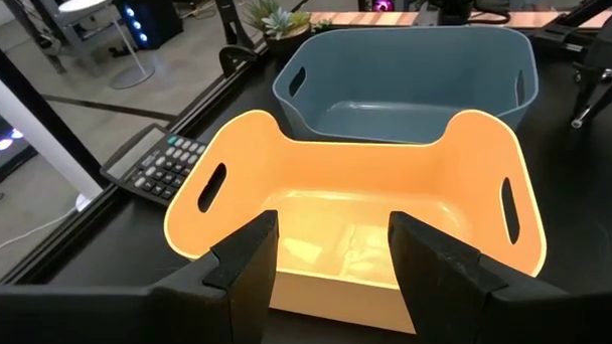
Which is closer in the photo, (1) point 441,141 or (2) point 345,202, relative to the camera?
(1) point 441,141

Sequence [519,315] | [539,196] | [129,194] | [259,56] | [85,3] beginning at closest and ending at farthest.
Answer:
1. [519,315]
2. [539,196]
3. [129,194]
4. [259,56]
5. [85,3]

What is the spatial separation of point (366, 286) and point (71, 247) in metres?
0.443

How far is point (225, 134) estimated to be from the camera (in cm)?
36.4

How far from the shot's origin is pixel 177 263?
16.35 inches

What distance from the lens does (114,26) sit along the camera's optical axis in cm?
380.7

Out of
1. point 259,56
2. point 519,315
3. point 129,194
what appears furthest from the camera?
point 259,56

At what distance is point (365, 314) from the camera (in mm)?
272

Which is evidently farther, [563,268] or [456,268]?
[563,268]

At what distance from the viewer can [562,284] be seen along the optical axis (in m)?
0.315

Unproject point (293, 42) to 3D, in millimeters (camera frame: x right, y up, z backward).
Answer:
(-28, 288, -726)

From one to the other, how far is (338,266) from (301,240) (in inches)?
2.20

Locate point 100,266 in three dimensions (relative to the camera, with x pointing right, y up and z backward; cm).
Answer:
(-27.4, -12.5, -42.6)

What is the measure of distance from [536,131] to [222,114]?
53.4 centimetres

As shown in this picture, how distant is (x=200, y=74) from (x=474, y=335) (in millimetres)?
3444

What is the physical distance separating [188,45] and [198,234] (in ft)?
13.182

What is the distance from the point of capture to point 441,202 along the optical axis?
1.277 feet

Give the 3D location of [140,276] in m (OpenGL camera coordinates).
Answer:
(-0.210, -0.132, -0.408)

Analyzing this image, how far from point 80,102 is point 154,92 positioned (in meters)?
0.770

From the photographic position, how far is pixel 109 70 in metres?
3.567

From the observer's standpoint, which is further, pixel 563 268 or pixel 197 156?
pixel 197 156

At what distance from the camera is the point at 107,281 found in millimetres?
408

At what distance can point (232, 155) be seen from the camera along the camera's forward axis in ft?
1.228
